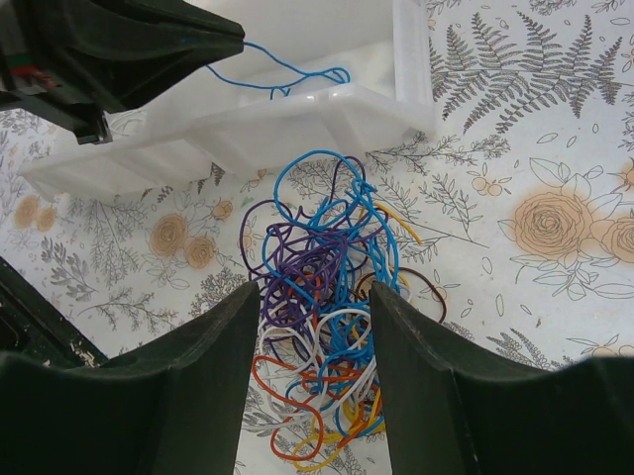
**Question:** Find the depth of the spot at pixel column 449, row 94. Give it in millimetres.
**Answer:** 278 millimetres.

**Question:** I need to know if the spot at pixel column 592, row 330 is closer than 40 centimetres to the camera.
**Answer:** yep

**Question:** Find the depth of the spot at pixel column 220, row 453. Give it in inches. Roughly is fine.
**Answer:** That's 4 inches.

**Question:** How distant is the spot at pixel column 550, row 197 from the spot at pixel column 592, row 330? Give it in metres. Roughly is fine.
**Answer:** That's roughly 0.08 metres.

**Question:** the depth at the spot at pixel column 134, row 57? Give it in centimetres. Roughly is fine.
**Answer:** I'd say 17 centimetres.

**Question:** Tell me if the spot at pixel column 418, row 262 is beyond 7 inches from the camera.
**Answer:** yep

